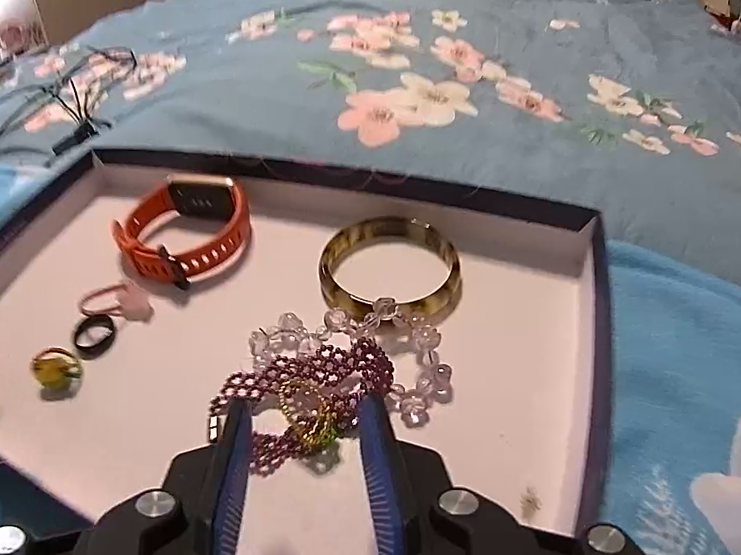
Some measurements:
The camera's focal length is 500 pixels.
Input: Does a rightward nudge carry the orange watch away from the centre or toward the centre of the image?
Output: toward the centre
Input: For someone standing behind the camera and looking the same way, is the orange watch to their right or left?
Output: left
Input: If I pad the canvas so the tray located at (522, 432) ends up centred, which side needs no padding, right or left?
Output: left
Input: Would cropping away the left half of the photo leave the part of the tray located at (522, 432) in it?
Output: yes
